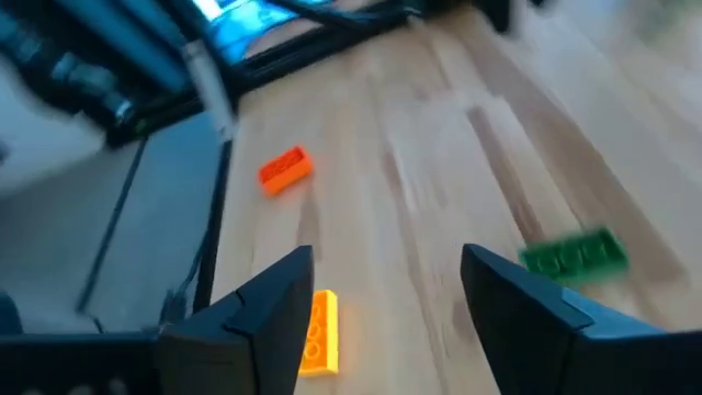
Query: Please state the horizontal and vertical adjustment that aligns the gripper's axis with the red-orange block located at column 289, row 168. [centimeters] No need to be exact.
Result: left by 9, then down by 6
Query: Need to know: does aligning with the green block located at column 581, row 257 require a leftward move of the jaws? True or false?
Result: False.
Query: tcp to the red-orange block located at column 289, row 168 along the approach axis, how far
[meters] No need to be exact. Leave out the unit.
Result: 0.31
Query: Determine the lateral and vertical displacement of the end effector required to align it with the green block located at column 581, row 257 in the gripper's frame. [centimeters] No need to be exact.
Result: right by 15, then down by 7
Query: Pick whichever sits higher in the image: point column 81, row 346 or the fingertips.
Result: The fingertips.
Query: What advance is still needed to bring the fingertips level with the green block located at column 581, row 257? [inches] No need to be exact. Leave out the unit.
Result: 5
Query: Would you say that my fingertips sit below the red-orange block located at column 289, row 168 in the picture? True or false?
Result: True.
